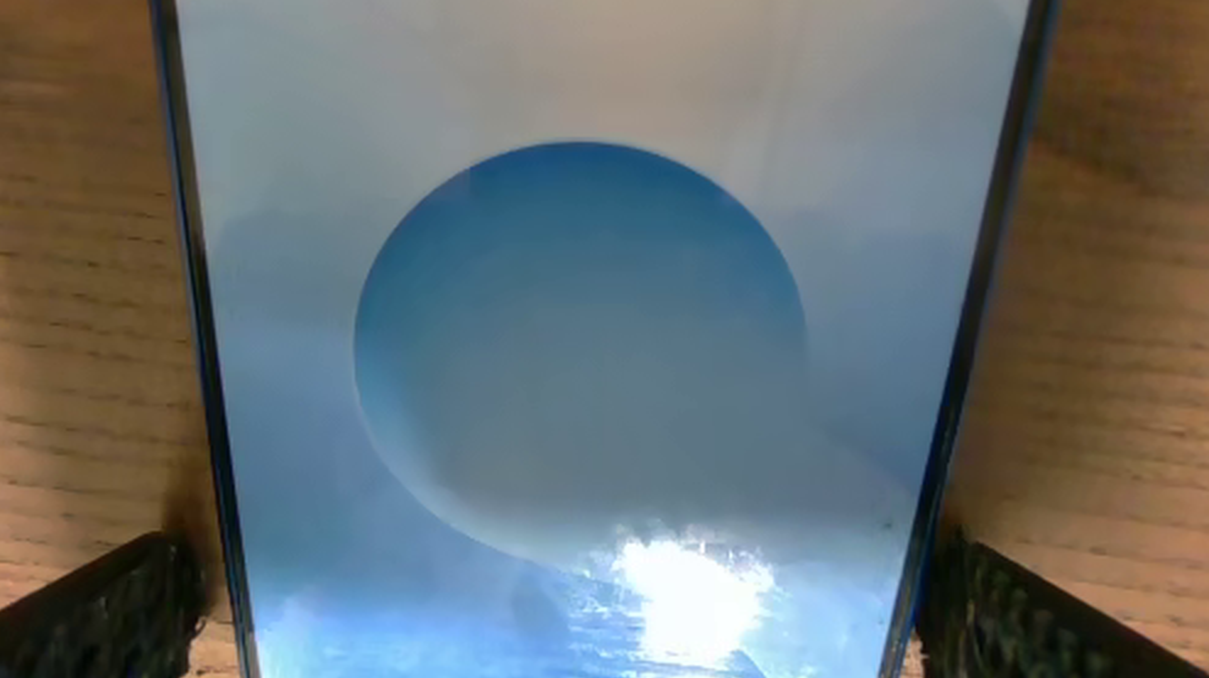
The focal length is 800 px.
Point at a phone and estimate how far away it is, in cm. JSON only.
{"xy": [598, 101], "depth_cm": 7.5}
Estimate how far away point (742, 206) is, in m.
0.079
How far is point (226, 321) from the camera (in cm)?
8.4
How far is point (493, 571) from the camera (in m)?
0.093
